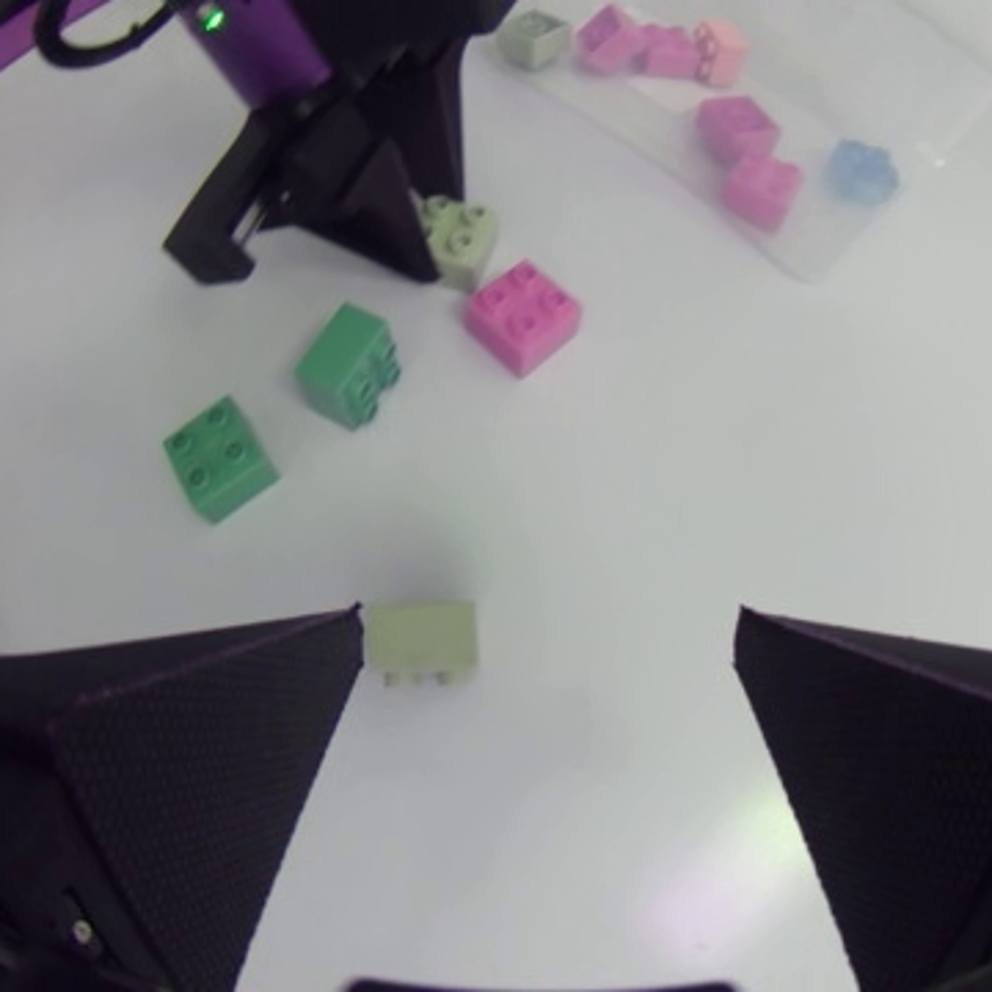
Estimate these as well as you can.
Q1. I'm about to grab the pink brick seen at (x=522, y=315). How wide is it? Use cm.
A1. 3.4 cm

